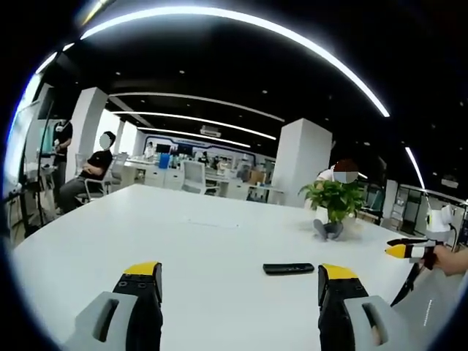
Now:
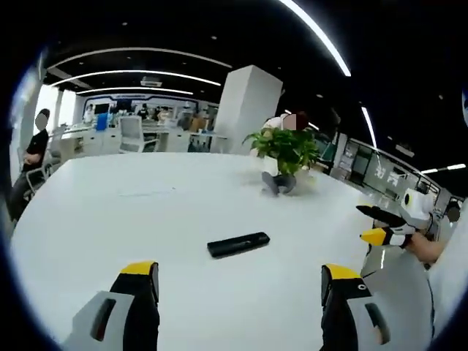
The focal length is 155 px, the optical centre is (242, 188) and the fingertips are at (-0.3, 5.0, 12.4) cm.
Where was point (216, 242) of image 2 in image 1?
[270, 264]
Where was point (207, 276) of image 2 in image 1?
[260, 289]
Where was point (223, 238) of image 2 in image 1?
[276, 263]
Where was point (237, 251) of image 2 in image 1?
[287, 273]
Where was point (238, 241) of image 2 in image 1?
[288, 266]
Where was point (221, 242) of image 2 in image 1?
[275, 265]
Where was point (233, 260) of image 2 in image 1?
[284, 280]
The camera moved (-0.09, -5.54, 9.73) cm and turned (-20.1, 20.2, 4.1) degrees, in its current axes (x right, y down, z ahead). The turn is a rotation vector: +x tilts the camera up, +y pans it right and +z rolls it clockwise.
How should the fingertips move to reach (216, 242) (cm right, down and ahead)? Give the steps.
Match in image 1: (270, 264)
Lens distortion: too large to triangulate
Depth by eye ≈ 31.2 cm
Right of the camera ≈ -5.5 cm
Down from the camera ≈ 11.4 cm
Offset = (right, down, depth) − fingertips = (-5.5, 11.4, 31.2) − (-0.3, 5.0, 12.4) = (-5.2, 6.4, 18.8) cm
Between the fingers? no
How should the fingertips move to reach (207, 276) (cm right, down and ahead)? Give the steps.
Match in image 1: (260, 289)
Lens distortion: significant, but it mostly cancels in the depth
With the camera's turn undone = (260, 289) rotated by (20.1, -20.2, -4.1) degrees = (210, 225)
Shift in y = 225 − 276 = -51 px
Pixels from centre = 225 − 188 = 37 px
Depth = (focal length × move down − pixels from centre × move ahead) ÷ shift = (155 × (-5.54) − 37 × 9.73) ÷ (-51) = (-858.7 − 360.01) ÷ (-51) = -1218.71 ÷ (-51) = 23.9 cm
Right of the camera ≈ -6.3 cm
Down from the camera ≈ 15.5 cm
Offset = (right, down, depth) − fingertips = (-6.3, 15.5, 23.9) − (-0.3, 5.0, 12.4) = (-6.0, 10.5, 11.5) cm
Between the fingers? no
